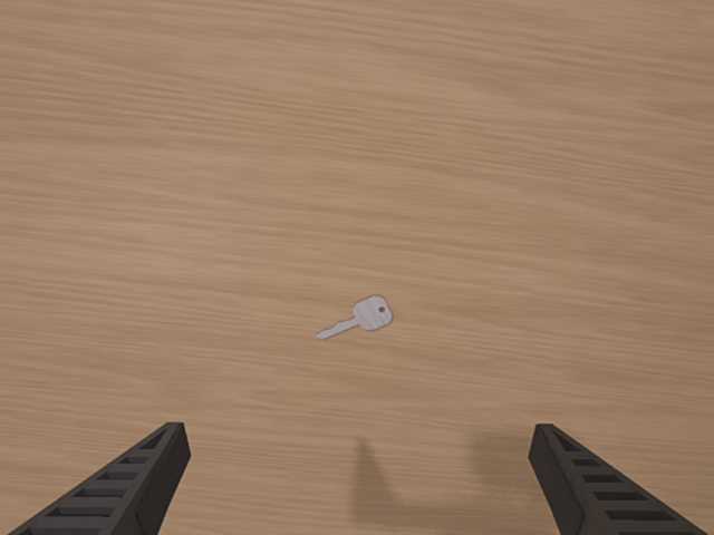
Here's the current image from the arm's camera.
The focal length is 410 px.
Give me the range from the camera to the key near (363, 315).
0.247 metres

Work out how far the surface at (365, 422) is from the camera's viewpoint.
0.286 metres

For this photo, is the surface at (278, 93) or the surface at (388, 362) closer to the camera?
the surface at (278, 93)

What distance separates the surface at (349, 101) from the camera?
0.202 metres

